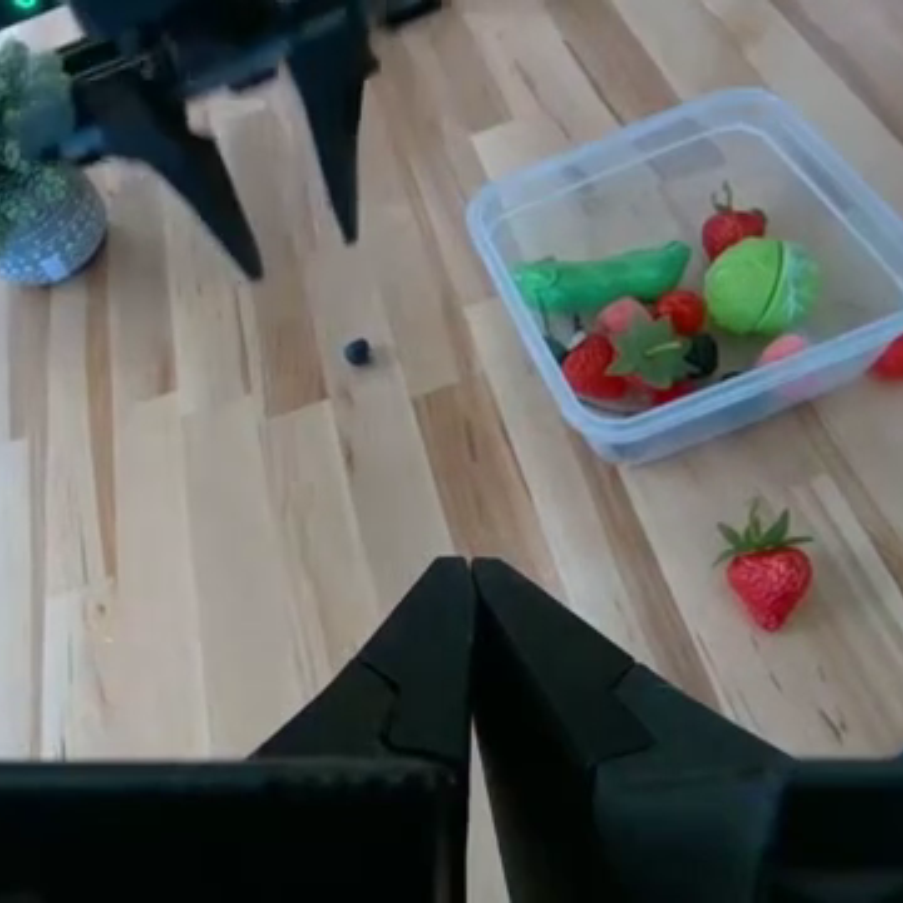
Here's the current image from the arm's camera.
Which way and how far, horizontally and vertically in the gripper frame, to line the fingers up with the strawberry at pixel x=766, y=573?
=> 5.3 inches right; 4.0 inches down
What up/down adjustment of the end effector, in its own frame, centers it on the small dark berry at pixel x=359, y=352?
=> 1.8 inches down
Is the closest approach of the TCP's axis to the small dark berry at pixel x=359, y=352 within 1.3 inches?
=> nope
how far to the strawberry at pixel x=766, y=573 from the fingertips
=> 10.3 inches
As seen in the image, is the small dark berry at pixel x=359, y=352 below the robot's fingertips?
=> nope
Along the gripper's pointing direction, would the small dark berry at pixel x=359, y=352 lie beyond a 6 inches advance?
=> yep
